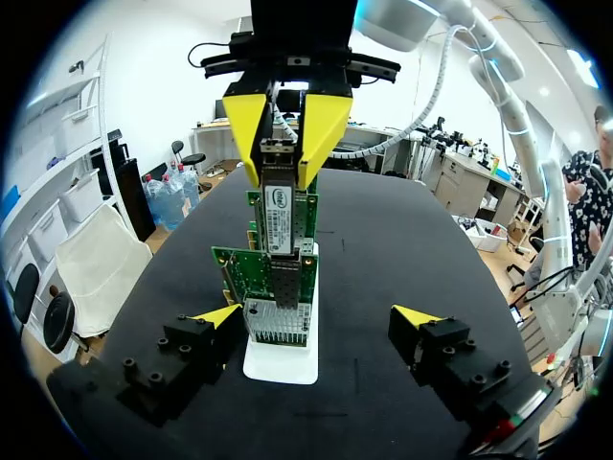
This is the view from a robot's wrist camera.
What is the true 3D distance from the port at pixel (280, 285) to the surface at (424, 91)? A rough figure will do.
3.32 meters
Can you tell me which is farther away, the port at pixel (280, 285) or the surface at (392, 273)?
the surface at (392, 273)
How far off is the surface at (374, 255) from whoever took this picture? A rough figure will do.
0.34 meters
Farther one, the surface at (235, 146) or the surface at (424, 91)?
the surface at (235, 146)
